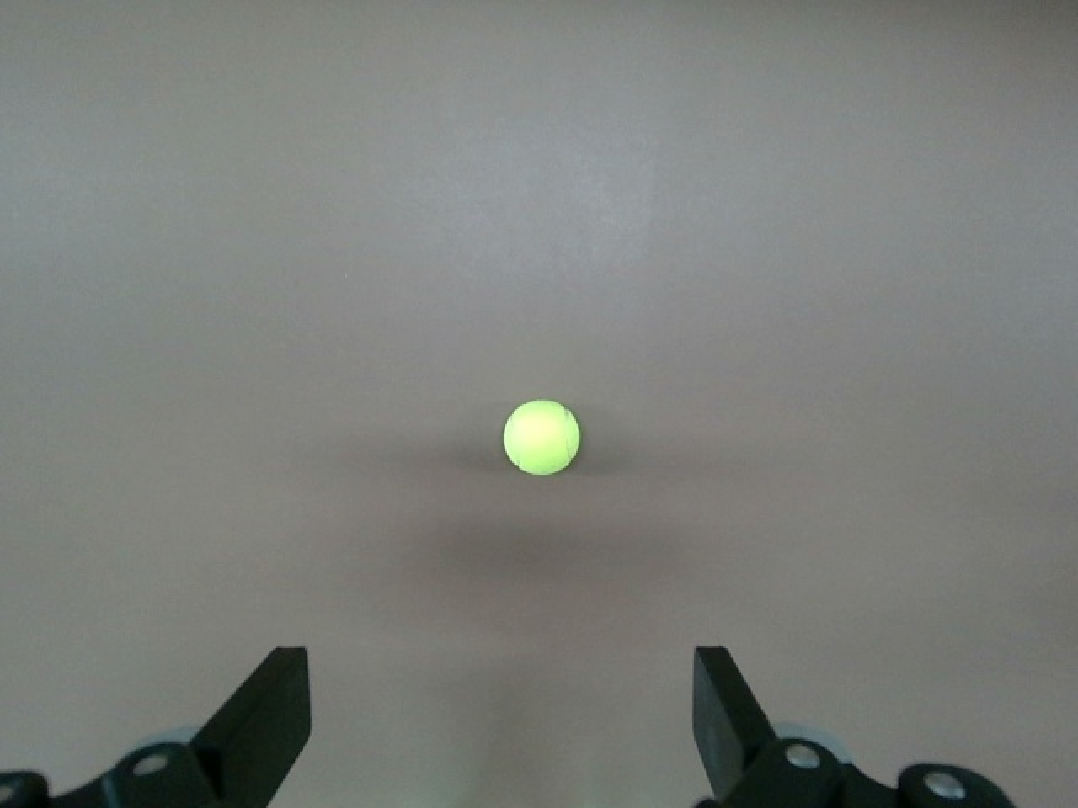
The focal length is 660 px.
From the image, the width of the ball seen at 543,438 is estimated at 6.6 cm.
